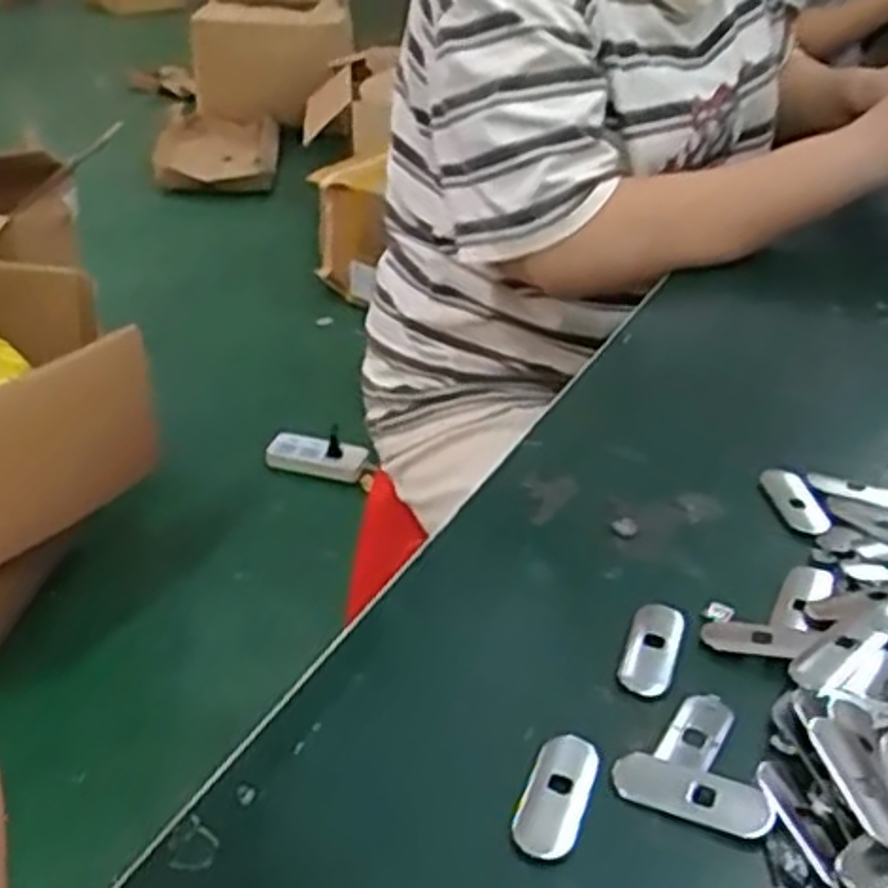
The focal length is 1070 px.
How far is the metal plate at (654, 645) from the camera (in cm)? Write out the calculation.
Opposite edges: (665, 605), (638, 697)
Real span ~ 3.8 cm
Apparent span = sqrt((665 - 638)**2 + (697 - 605)**2) = 96 px
Distance from the camera = focal length * real span / apparent span = 1070 * 3.8 / 96 = 42.4 cm
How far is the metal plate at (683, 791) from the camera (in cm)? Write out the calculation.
Opposite edges: (612, 769), (774, 822)
Real span ~ 5.6 cm
Apparent span = sqrt((774 - 612)**2 + (822 - 769)**2) = 170 px
Distance from the camera = focal length * real span / apparent span = 1070 * 5.6 / 170 = 35.2 cm
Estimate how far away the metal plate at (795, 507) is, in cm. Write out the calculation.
Opposite edges: (772, 468), (817, 536)
Real span ~ 3.9 cm
Apparent span = sqrt((817 - 772)**2 + (536 - 468)**2) = 82 px
Distance from the camera = focal length * real span / apparent span = 1070 * 3.9 / 82 = 50.9 cm
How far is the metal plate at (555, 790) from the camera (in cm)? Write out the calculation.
Opposite edges: (576, 735), (534, 860)
Real span ~ 4.3 cm
Apparent span = sqrt((576 - 534)**2 + (860 - 735)**2) = 132 px
Distance from the camera = focal length * real span / apparent span = 1070 * 4.3 / 132 = 34.9 cm
